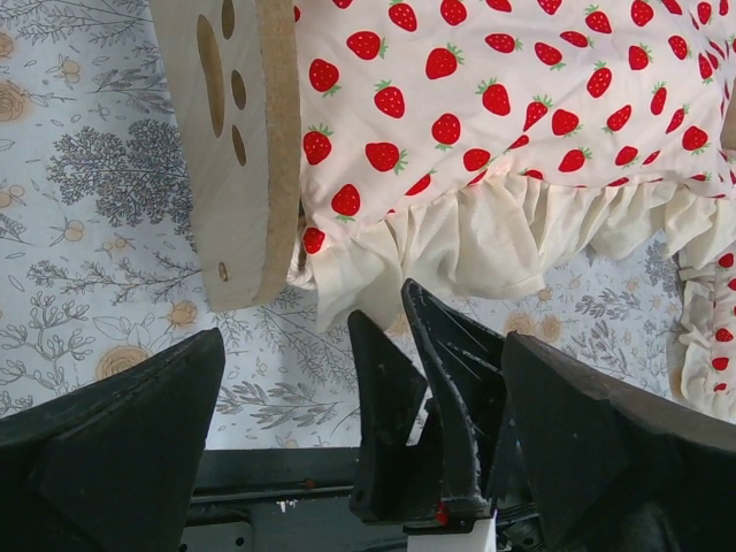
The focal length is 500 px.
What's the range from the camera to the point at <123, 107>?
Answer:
The depth is 366 mm.
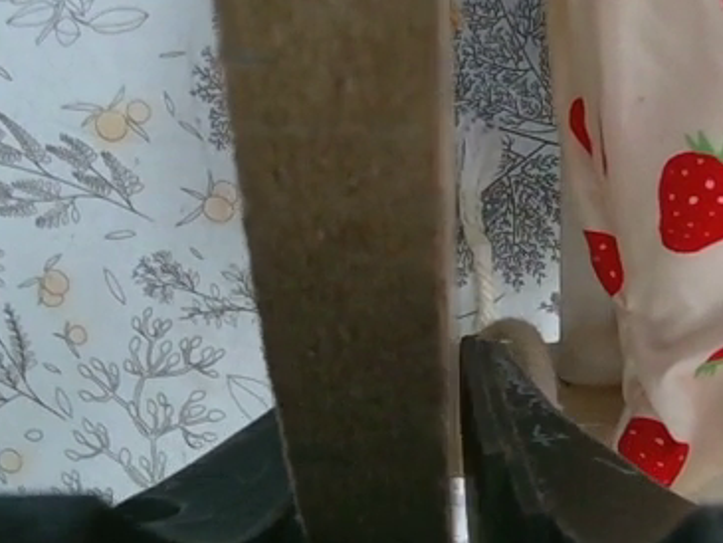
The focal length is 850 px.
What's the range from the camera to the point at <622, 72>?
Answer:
The depth is 140 mm.
